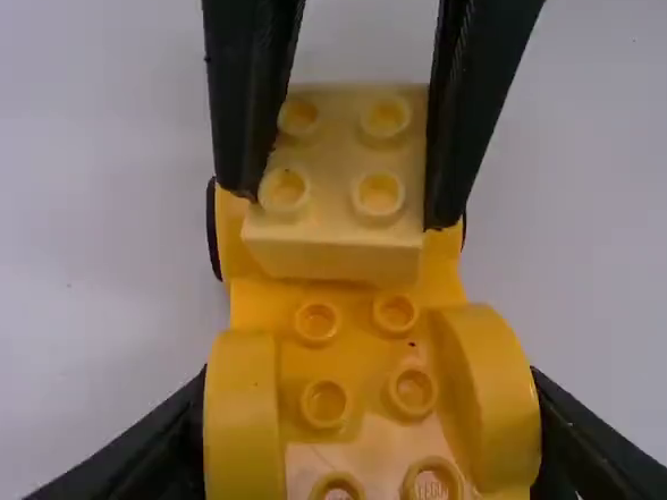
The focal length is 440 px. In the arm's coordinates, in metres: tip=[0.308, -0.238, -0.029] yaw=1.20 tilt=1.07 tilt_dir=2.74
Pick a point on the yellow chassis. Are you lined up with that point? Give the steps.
Yellow chassis: at (312, 354)
Where the gripper would land if lowered vertically: (369, 392)
Gap right in the image ≈ -0.011 m
Gap up in the image ≈ 0.003 m
Image right, in the arm's axes = (cos(yaw), sin(yaw)) = (cos(1.20), sin(1.20)) = (0.362, 0.932)
Image up, in the arm's axes = (-sin(yaw), cos(yaw)) = (-0.932, 0.362)
Move = gap right × image right + gap up × image up = -0.011 × (0.362, 0.932) + 0.003 × (-0.932, 0.362) = (-0.007, -0.009) m
Target = tip + move = (0.308, -0.238) + (-0.007, -0.009) = (0.301, -0.247) m
Distance to move = √((-0.007)² + (-0.009)²) = 0.011 m
Lined up (within 0.02 m)? 0.011 < 0.02, so yes
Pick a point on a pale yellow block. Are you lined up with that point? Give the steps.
Pale yellow block: at (332, 149)
Where the gripper would land if lowered vertically: (369, 392)
Gap right in the image ≈ -0.008 m
Gap up in the image ≈ 0.034 m
Image right, in the arm's axes = (cos(yaw), sin(yaw)) = (cos(1.20), sin(1.20)) = (0.362, 0.932)
Image up, in the arm's axes = (-sin(yaw), cos(yaw)) = (-0.932, 0.362)
Move = gap right × image right + gap up × image up = -0.008 × (0.362, 0.932) + 0.034 × (-0.932, 0.362) = (-0.035, 0.005) m
Target = tip + move = (0.308, -0.238) + (-0.035, 0.005) = (0.273, -0.233) m
Distance to move = √((-0.035)² + 0.005²) = 0.035 m
Lined up (within 0.02 m)? 0.035 ≥ 0.02, so no
